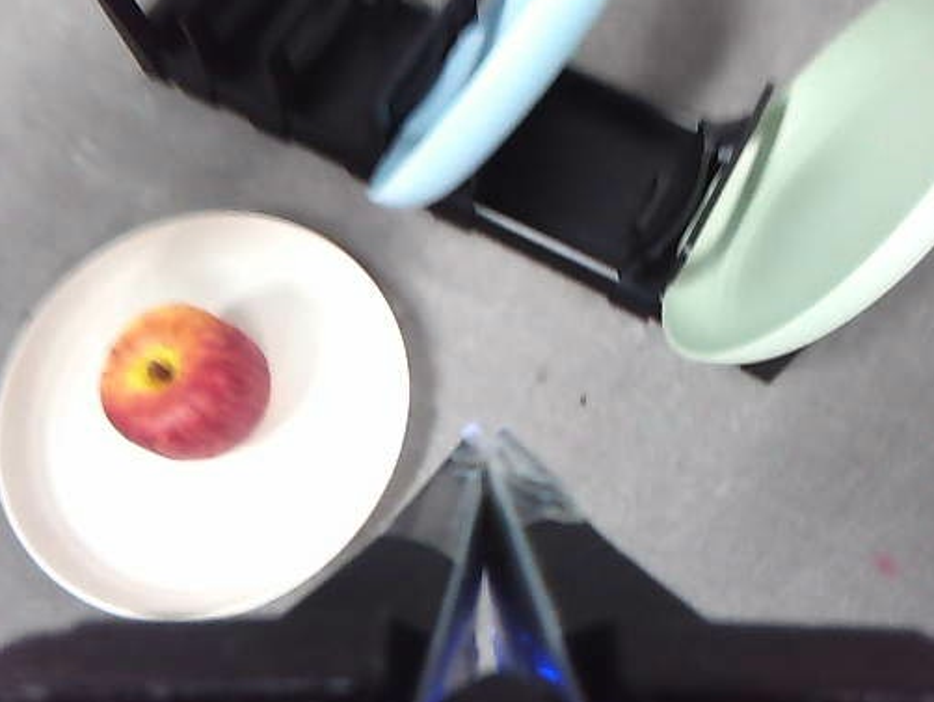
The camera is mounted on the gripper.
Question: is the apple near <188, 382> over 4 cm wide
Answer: Yes

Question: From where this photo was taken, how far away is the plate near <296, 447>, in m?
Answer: I'd estimate 0.422 m.

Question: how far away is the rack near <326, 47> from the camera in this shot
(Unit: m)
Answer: It's about 0.489 m away.

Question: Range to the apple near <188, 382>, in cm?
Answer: Its depth is about 36.6 cm.

